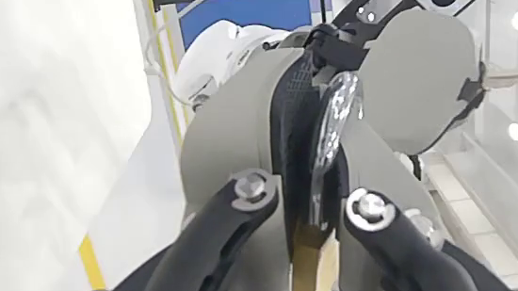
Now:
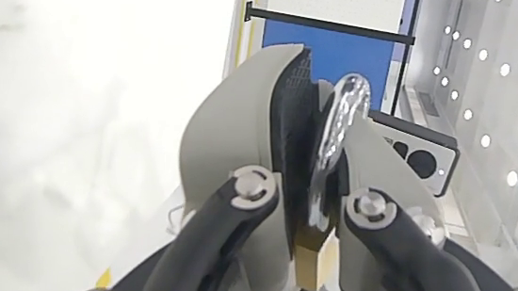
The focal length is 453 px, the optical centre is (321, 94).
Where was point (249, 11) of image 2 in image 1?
[156, 0]
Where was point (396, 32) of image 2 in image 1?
out of view
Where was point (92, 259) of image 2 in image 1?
[71, 217]
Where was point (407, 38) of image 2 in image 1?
out of view
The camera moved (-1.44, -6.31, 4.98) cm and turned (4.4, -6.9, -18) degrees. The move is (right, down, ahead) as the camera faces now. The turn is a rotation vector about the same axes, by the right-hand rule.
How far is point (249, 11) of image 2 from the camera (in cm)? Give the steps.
Match in image 1: (156, 0)
Lens distortion: small
Corrected for the turn = (156, 0) rotated by (-4.4, 6.9, 18) degrees = (246, 2)
Disparity in y = 2 - 11 = -9 px, too small to triangulate
Estimated depth ≈ 317.1 cm
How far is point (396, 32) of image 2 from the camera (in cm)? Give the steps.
Match in image 1: out of view, so can't triangulate
Estimated depth ≈ 302.2 cm
